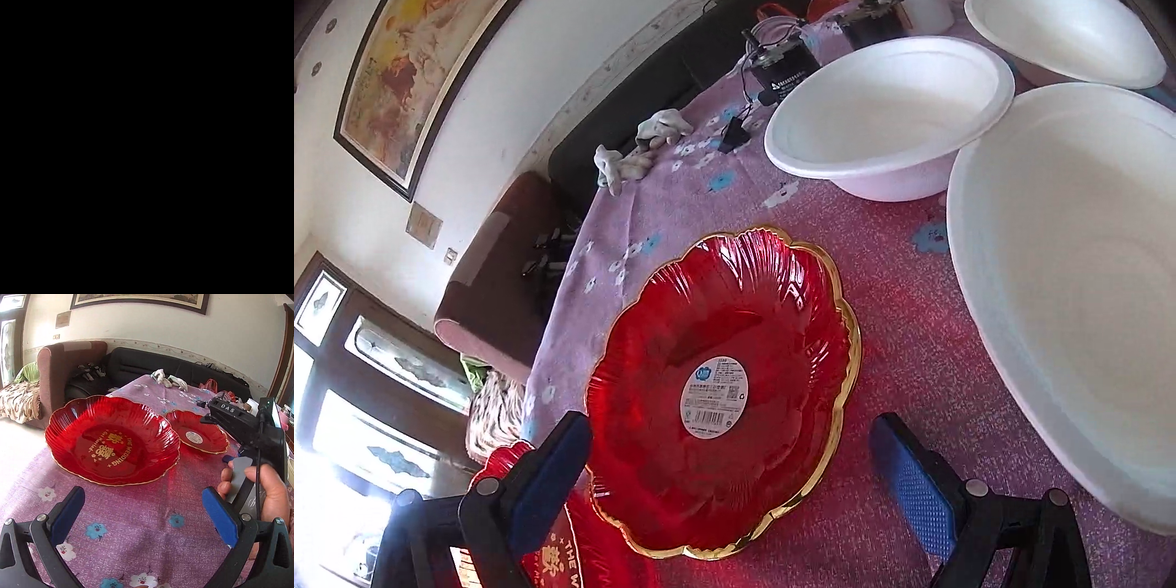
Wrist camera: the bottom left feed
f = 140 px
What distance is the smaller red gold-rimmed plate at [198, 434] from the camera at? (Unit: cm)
32.8 centimeters
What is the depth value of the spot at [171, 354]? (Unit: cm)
147.9 centimeters
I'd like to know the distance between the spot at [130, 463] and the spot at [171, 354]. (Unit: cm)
172.7 centimeters
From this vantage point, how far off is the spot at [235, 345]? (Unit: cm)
118.3 centimeters
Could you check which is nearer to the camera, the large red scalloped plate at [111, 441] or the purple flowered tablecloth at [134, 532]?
the purple flowered tablecloth
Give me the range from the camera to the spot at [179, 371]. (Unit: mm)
1367 millimeters
